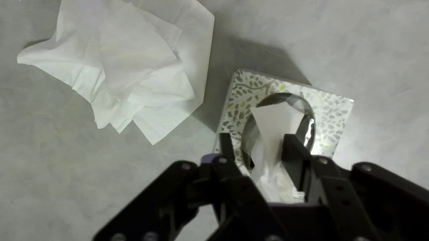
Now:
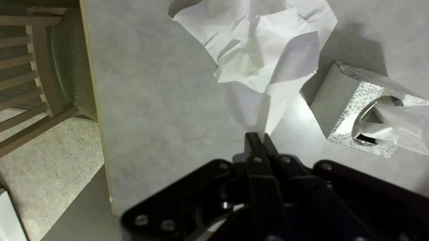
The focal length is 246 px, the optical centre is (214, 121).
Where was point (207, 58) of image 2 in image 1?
[82, 102]
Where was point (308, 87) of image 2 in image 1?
[214, 109]
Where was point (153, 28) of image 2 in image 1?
[12, 81]
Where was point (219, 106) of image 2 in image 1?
[115, 160]
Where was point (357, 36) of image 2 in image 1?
[245, 28]
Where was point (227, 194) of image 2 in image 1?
on the gripper
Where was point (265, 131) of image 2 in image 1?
moved
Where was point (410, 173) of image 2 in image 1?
hidden
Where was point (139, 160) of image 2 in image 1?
out of view
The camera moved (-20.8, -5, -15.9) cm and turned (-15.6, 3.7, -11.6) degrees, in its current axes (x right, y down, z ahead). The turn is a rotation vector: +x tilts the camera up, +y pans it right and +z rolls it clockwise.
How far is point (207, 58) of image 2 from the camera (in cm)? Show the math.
In image 1: (82, 102)
Lens distortion: small
Without the rotation = (82, 102) rotated by (15.6, -3.7, 11.6) degrees = (64, -2)
Parallax in x = 64 - 207 = -143 px
Pixels from centre = 64 - 214 = -150 px
Depth = (focal length · move right - pixels from centre · move ahead) / parallax = (246 · (-20.8) - (-150) · (-15.9)) / (-143) = (-5116.8 - 2385) / (-143) = -7501.8 / (-143) = 52.5 cm
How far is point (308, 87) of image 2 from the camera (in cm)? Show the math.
In image 1: (214, 109)
Lens distortion: small
Without the rotation = (214, 109) rotated by (15.6, -3.7, 11.6) degrees = (207, 38)
Parallax in x = 207 - 308 = -101 px
Pixels from centre = 207 - 214 = -7 px
Depth = (focal length · move right - pixels from centre · move ahead) / parallax = (246 · (-20.8) - (-7) · (-15.9)) / (-101) = (-5116.8 - 111.3) / (-101) = -5228.1 / (-101) = 51.8 cm
